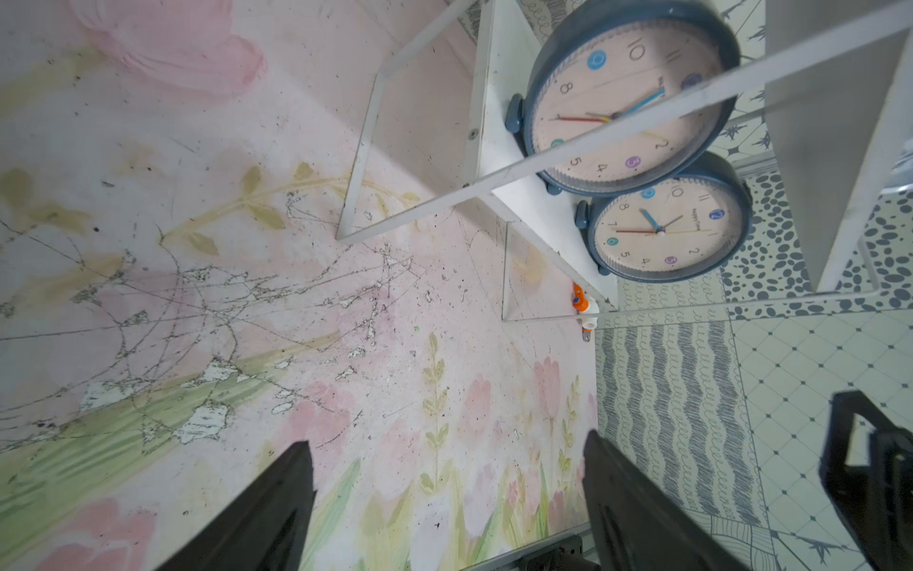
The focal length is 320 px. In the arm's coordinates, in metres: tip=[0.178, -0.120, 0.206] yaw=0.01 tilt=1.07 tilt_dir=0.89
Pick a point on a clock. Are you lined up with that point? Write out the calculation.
Clock: pixel (661, 232)
Where the gripper would land, going straight down: (231, 411)
Error right in the picture ≈ 0.250 m
Error up in the picture ≈ 0.139 m
Picture right, in the arm's axes = (cos(yaw), sin(yaw)) = (cos(0.01), sin(0.01)) = (1.000, 0.010)
Picture up, in the arm's axes = (-sin(yaw), cos(yaw)) = (-0.010, 1.000)
Move = error right × picture right + error up × picture up = 0.250 × (1.000, 0.010) + 0.139 × (-0.010, 1.000) = (0.249, 0.142) m
Goal = tip + move = (0.178, -0.120) + (0.249, 0.142) = (0.427, 0.022) m
Distance to move = √(0.249² + 0.142²) = 0.287 m
Lined up (within 0.02 m)? 0.287 ≥ 0.02, so no
